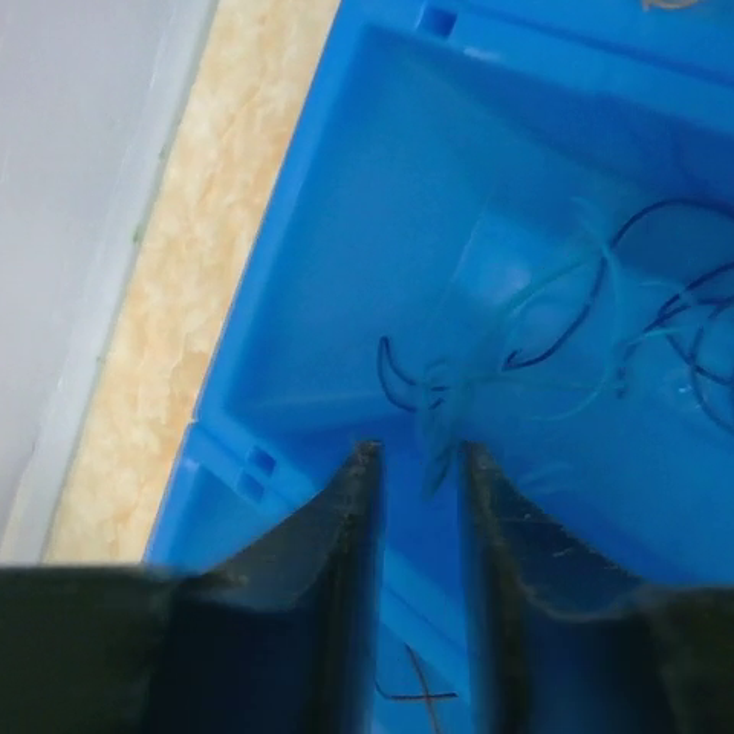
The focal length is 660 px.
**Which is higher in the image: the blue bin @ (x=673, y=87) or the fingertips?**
The blue bin @ (x=673, y=87).

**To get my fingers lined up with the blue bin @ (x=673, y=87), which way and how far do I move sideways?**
Right 0.056 m.

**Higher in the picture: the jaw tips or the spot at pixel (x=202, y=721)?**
The jaw tips.

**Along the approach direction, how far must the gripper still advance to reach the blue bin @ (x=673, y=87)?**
About 0.059 m.

